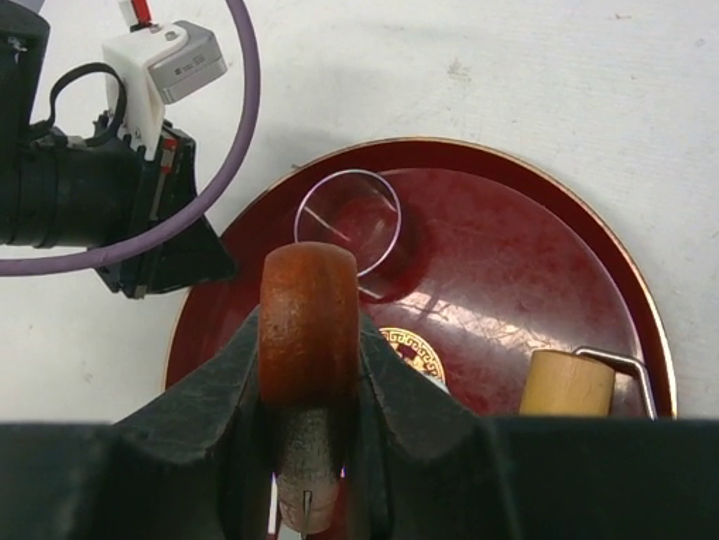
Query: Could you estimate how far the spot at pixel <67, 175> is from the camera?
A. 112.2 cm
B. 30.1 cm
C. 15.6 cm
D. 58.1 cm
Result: B.
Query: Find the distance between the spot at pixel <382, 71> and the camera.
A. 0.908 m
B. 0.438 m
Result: B.
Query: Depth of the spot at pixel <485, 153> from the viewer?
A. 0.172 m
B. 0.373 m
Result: B.
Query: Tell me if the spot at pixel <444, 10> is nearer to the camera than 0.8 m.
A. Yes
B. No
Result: A.
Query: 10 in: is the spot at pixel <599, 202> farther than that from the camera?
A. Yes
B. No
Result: A.
